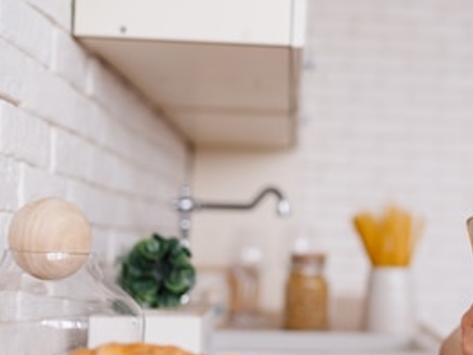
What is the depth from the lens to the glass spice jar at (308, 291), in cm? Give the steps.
Edge pixels: (306, 252), (306, 330)
Physical span parallel to the image plane ~ 20.8 cm
Span in the image = 330 - 252 = 78 px
Focal length ~ 1050 px
Depth = focal length * physical span / span in the image = 1050 * 20.8 / 78 = 280.0 cm
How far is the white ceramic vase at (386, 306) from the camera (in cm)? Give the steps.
Edge pixels: (390, 266), (390, 336)
Physical span parallel to the image plane ~ 18.0 cm
Span in the image = 336 - 266 = 70 px
Depth = focal length * physical span / span in the image = 1050 * 18.0 / 70 = 270.0 cm
